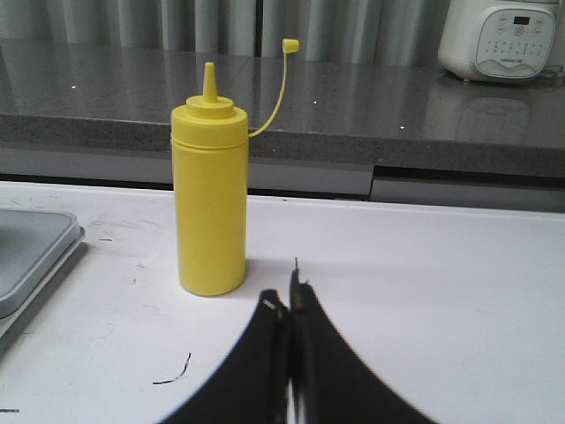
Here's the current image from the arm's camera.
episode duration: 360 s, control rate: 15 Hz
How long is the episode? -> 360 s
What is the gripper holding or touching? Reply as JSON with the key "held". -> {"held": null}
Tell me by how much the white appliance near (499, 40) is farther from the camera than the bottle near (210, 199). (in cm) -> Roughly 51.5 centimetres.
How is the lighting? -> The scene is evenly and brightly lit.
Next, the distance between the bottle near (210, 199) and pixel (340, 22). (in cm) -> Roughly 89.7 centimetres.
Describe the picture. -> A yellow squeeze bottle with a cap on a strap stands on a white surface near a grey tray, with a dark countertop and a white appliance behind it and a dark pointed shape in the foreground.
